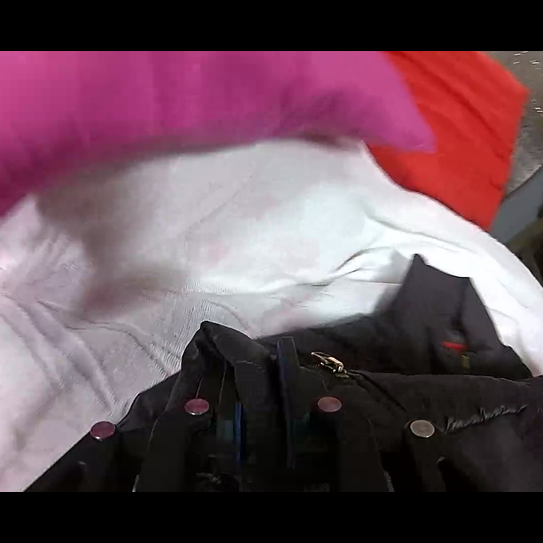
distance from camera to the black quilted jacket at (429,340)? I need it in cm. 20.3 centimetres.
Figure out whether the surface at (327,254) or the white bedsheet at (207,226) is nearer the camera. The white bedsheet at (207,226).
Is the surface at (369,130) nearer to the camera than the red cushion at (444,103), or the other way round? The surface at (369,130).
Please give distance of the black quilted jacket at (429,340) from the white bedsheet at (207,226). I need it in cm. 17.7 centimetres.
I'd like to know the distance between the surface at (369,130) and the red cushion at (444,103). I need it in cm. 32.7 centimetres.
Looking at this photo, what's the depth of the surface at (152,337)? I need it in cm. 14.3 centimetres.
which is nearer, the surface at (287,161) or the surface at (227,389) The surface at (227,389).
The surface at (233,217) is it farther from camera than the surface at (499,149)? No.
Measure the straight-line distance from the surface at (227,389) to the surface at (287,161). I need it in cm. 12.4 centimetres.
